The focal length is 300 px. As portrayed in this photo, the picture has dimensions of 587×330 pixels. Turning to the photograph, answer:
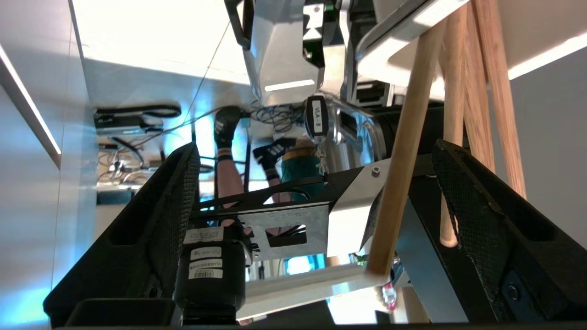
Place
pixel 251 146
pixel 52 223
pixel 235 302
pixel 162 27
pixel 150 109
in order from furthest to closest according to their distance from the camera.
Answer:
pixel 251 146, pixel 150 109, pixel 162 27, pixel 52 223, pixel 235 302

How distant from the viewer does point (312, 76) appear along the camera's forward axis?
0.692m

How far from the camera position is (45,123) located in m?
0.477

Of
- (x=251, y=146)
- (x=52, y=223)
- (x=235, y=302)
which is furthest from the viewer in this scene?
(x=251, y=146)

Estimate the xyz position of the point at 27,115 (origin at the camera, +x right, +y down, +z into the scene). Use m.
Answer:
(-0.350, -0.072, 0.394)

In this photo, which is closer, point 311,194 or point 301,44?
point 311,194

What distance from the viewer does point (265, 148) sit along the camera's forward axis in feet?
5.579

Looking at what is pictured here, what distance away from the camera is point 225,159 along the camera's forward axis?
143.6 cm

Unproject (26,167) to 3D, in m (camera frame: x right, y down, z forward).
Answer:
(-0.347, -0.002, 0.389)

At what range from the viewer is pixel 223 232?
365mm

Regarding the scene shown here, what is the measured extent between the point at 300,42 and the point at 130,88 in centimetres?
77.2

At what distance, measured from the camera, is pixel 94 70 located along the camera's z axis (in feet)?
3.088

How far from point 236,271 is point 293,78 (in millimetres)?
473

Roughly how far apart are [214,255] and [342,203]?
164mm

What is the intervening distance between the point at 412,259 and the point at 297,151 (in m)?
1.381

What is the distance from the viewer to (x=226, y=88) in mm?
1132

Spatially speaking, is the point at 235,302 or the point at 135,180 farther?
the point at 135,180

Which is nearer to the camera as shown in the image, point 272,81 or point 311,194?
point 311,194

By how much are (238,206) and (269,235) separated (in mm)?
76

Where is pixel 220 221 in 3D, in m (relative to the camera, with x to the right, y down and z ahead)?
(-0.087, 0.064, 0.364)

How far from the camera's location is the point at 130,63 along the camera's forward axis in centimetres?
94.0

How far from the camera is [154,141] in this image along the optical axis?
1490 mm

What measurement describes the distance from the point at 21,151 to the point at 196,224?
0.243m
